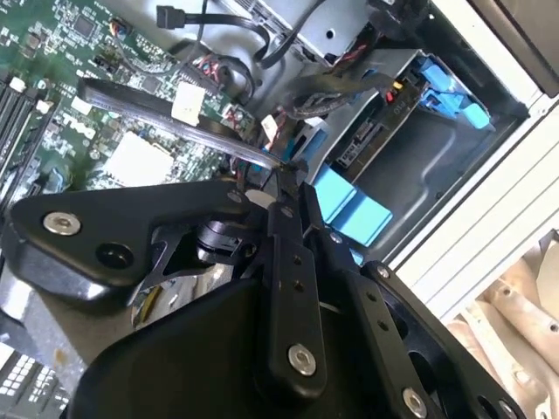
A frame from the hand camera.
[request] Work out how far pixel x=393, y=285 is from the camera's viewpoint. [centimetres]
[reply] 10.9 centimetres
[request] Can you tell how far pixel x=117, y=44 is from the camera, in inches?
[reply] 10.3 inches
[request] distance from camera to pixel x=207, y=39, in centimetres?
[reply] 28.0 centimetres
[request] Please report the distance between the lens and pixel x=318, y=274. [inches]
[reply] 4.4 inches
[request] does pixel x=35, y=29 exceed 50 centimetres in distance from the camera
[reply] no
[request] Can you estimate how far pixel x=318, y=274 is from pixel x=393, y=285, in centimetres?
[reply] 2.4 centimetres
